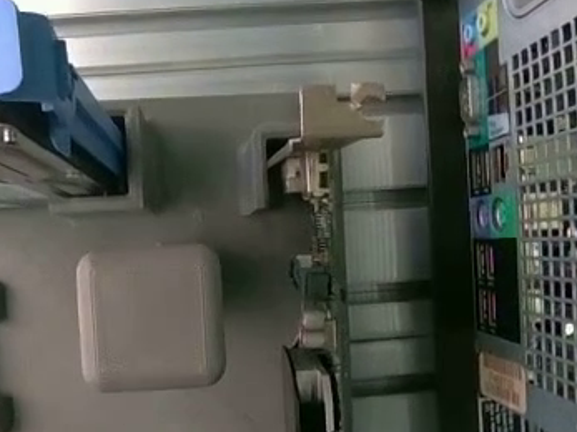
Can you tell how far the gpu at pixel (311, 399) is from the camera?
Answer:
Seen from the camera, the gpu at pixel (311, 399) lies at a depth of 19.4 centimeters.
The tray at pixel (32, 246) is how far from the camera?
Answer:
In camera coordinates, the tray at pixel (32, 246) has a depth of 25.7 centimeters.
Estimate the distance that separates the tray at pixel (32, 246) and the gpu at pixel (311, 399).
Answer:
The Euclidean distance from the tray at pixel (32, 246) to the gpu at pixel (311, 399) measures 13.4 centimeters.
Could you work out the distance between the spot at (378, 93) and the spot at (549, 221)?
Answer:
The real-world distance between the spot at (378, 93) and the spot at (549, 221) is approximately 8.8 centimeters.
Depth estimate for the spot at (10, 220), please.
Answer:
The camera is separated from the spot at (10, 220) by 25.6 centimeters.
Find how much deeper the spot at (163, 50) is than the spot at (506, 9) in this image.
Answer:
Depth-wise, the spot at (163, 50) exceeds the spot at (506, 9) by 4.3 centimeters.
Depth of the spot at (431, 386) from the viewer?
Answer:
The scene depth at the spot at (431, 386) is 28.0 centimeters.
Work out how much farther the spot at (549, 221) lies from the camera than the spot at (378, 93) does.
Answer:
The extra depth of the spot at (549, 221) over the spot at (378, 93) is 5.7 centimeters.
